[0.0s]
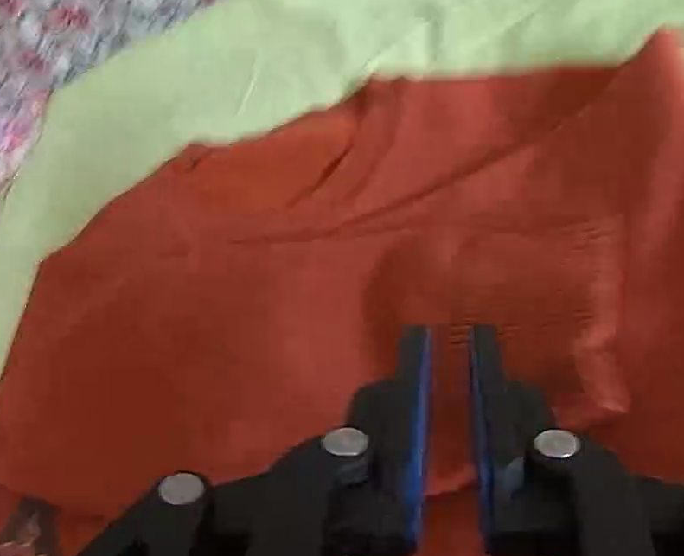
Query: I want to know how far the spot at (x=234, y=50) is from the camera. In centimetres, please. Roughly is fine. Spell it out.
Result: forty-two centimetres
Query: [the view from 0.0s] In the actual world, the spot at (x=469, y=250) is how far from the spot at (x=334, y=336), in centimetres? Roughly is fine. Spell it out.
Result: seven centimetres
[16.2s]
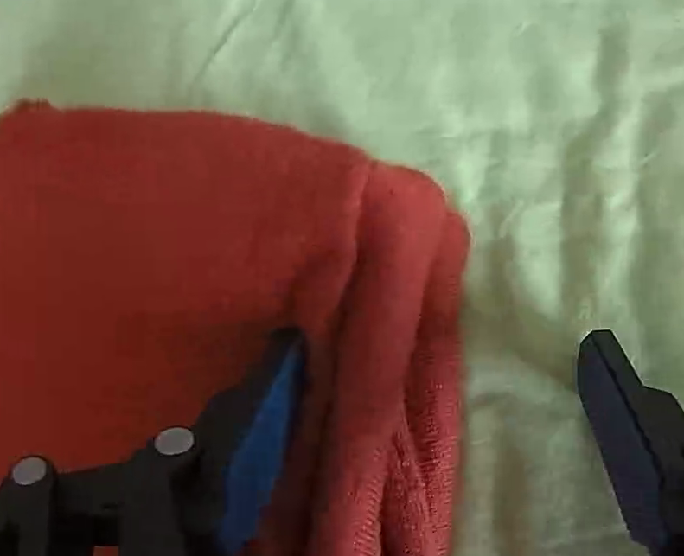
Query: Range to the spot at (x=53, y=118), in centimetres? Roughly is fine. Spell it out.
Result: eighteen centimetres
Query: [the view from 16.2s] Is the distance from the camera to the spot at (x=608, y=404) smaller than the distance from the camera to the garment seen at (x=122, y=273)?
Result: yes
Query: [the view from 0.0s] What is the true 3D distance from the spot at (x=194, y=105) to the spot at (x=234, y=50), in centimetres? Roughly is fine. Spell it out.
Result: six centimetres
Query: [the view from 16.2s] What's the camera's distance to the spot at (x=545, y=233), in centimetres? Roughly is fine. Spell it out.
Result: fourteen centimetres
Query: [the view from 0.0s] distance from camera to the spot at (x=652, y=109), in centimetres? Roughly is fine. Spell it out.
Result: eighteen centimetres
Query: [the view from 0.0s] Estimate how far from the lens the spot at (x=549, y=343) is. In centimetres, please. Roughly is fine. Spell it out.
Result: seventeen centimetres
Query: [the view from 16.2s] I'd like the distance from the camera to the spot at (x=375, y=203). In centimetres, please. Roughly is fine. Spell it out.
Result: eleven centimetres
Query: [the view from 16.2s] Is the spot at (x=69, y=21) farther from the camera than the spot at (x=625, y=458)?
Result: yes
